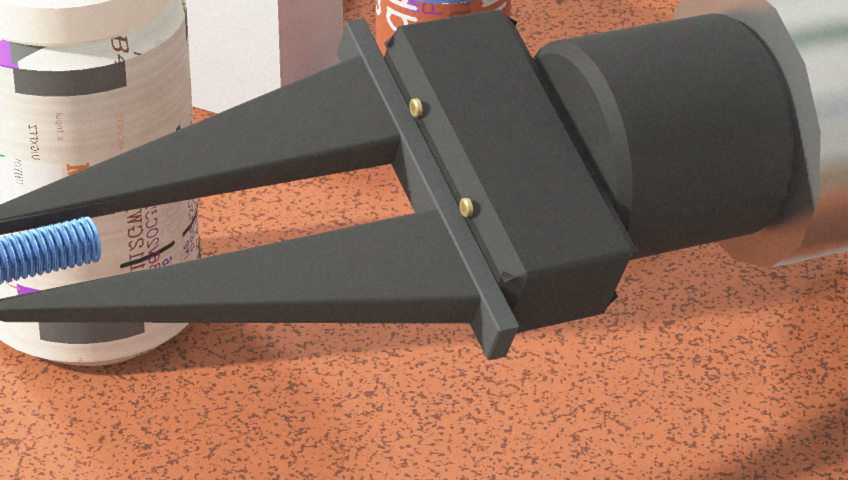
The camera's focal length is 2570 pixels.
### Tell me how far into the scene point (1, 327) sits, measured from the camera. [cm] Roughly is fine.
76 cm

### Depth to point (825, 146), please. [cm] Roughly is fine.
68 cm

### Compare the depth of point (503, 9) and point (479, 101). Which is farther?
Point (503, 9)

### What depth does the camera see point (792, 463) at? [cm] Roughly is fine.
73 cm

### What's the camera depth reading for point (385, 416)? [cm] Roughly is fine.
75 cm

### camera to point (167, 17) distance pls
[cm] Roughly is fine.
72 cm

